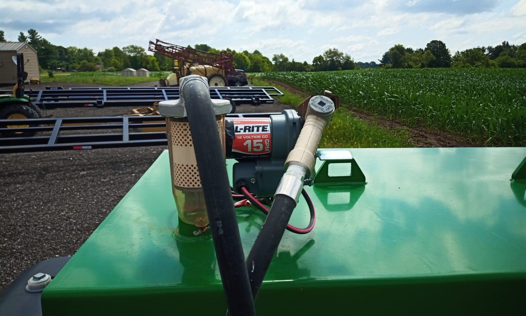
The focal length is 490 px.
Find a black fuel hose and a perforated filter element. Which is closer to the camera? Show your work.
Black fuel hose: at (268, 240), depth ~ 69.0 cm
Perforated filter element: at (186, 152), depth ~ 85.4 cm
Comparison: 69.0 < 85.4
Closer to the camera: black fuel hose
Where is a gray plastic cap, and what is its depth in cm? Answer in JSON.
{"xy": [181, 105], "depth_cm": 80.9}
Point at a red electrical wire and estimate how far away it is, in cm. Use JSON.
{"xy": [289, 226], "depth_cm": 91.1}
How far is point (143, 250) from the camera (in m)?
0.87
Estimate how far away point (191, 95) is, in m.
0.67
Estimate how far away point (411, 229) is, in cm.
94.1
